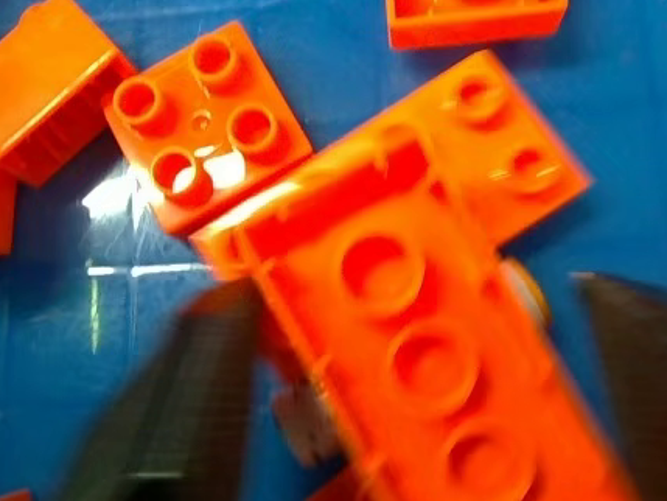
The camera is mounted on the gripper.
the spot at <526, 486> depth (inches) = 3.2
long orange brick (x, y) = <423, 386>
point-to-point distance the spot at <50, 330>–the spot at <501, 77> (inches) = 3.8
